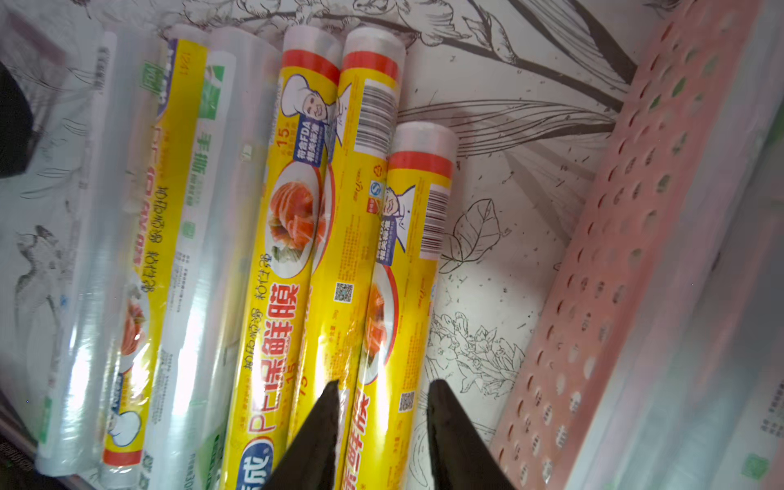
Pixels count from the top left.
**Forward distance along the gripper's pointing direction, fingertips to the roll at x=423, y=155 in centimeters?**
9.4 centimeters or so.

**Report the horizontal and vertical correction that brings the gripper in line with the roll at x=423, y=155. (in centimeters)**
That's 2.0 centimeters right and 5.9 centimeters up.

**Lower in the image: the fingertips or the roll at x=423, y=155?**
The fingertips are lower in the image.

